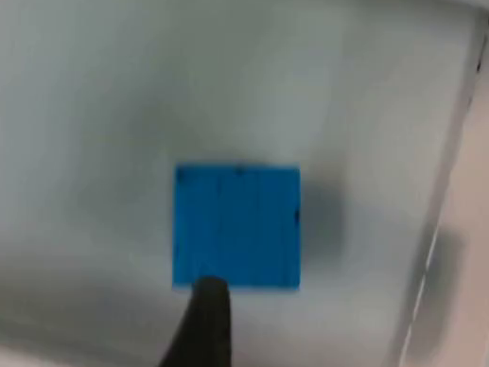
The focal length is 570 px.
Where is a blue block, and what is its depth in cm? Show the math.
Pixel: (236, 234)
Opposite edges: (174, 225), (299, 227)
Span in the image = sqrt((299 - 174)^2 + (227 - 225)^2) = 125 px
Real span: about 4.9 cm
Distance from the camera = focal length * real span / span in the image = 570 * 4.9 / 125 = 22.3 cm
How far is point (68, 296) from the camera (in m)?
0.273
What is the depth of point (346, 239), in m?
0.283
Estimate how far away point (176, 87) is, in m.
0.294
